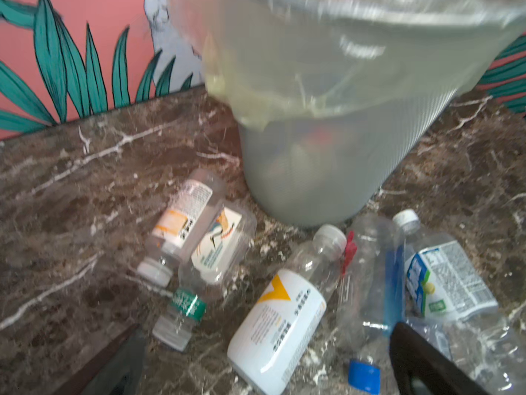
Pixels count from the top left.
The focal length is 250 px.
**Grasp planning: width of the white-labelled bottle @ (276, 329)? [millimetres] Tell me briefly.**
Something like 65 millimeters.

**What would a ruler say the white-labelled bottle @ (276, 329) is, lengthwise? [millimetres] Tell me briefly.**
I'd put the white-labelled bottle @ (276, 329) at 187 millimeters.

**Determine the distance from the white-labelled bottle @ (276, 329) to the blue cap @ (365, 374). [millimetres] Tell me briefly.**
Just about 98 millimeters.

